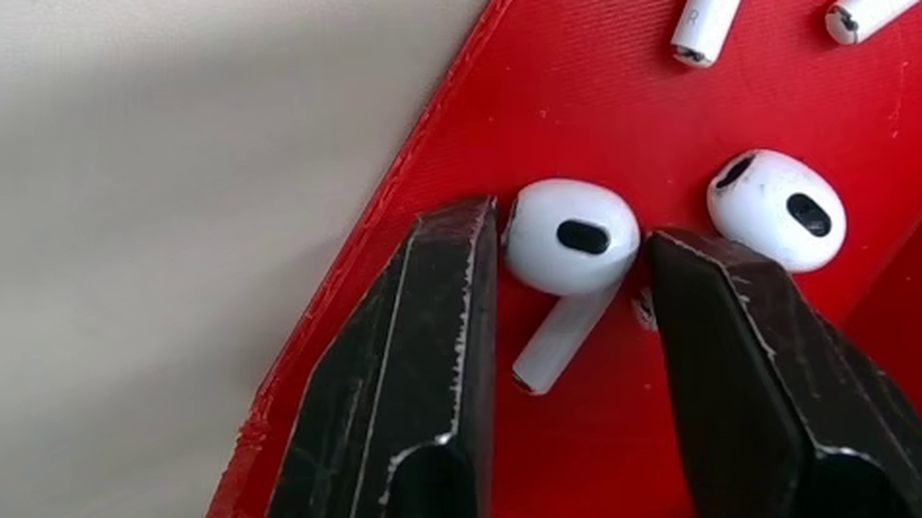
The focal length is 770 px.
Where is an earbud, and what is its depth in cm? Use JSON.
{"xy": [800, 212], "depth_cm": 9.7}
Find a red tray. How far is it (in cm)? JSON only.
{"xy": [488, 101], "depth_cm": 9.9}
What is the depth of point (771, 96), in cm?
10.3
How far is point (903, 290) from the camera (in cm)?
10.8
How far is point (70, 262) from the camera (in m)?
0.099
